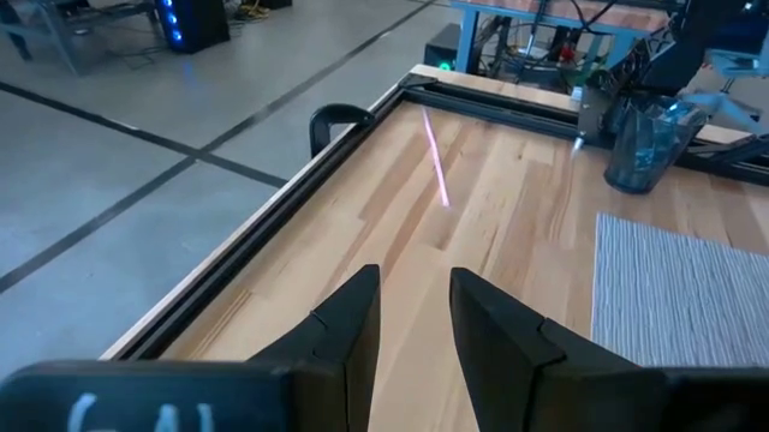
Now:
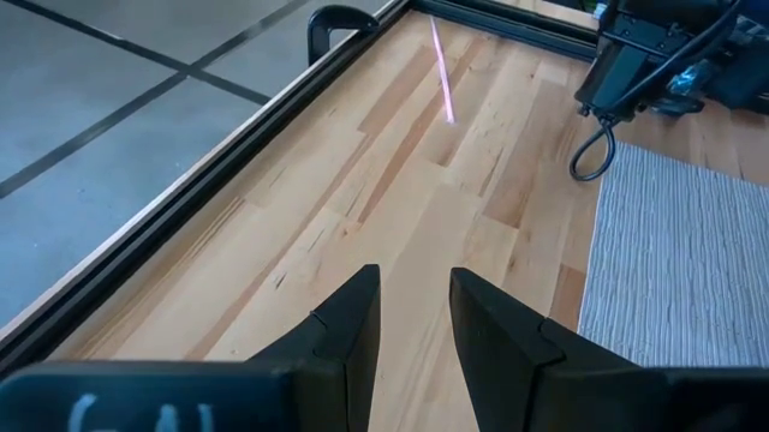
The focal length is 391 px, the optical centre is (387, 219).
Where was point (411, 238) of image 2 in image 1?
[413, 324]
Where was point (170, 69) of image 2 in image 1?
[179, 153]
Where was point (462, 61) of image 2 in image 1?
[453, 147]
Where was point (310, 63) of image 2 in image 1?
[312, 155]
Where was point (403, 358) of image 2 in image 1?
out of view
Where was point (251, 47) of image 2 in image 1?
[257, 130]
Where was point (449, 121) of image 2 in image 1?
[445, 205]
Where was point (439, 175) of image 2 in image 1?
[438, 259]
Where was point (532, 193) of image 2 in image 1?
[529, 272]
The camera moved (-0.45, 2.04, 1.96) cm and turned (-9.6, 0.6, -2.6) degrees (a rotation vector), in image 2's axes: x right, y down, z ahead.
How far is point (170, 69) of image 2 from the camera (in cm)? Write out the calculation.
In image 1: (179, 153)
Lens distortion: small
Corrected for the turn = (179, 153) rotated by (9.6, -0.6, 2.6) degrees = (169, 72)
Parallax in y = 72 - 69 = 3 px, too small to triangulate
Depth ≈ 195.8 cm
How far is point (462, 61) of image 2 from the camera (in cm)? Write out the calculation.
In image 1: (453, 147)
Lens distortion: small
Corrected for the turn = (453, 147) rotated by (9.6, -0.6, 2.6) degrees = (457, 80)
Parallax in y = 80 - 61 = 19 px
Pixels from centre = 80 - 219 = -139 px
Depth = (focal length · move down - pixels from centre · move ahead) / parallax = (391 · 2.04 - (-139) · 1.96) / 19 = (797.64 - (-272.44)) / 19 = 1070.08 / 19 = 56.3 cm
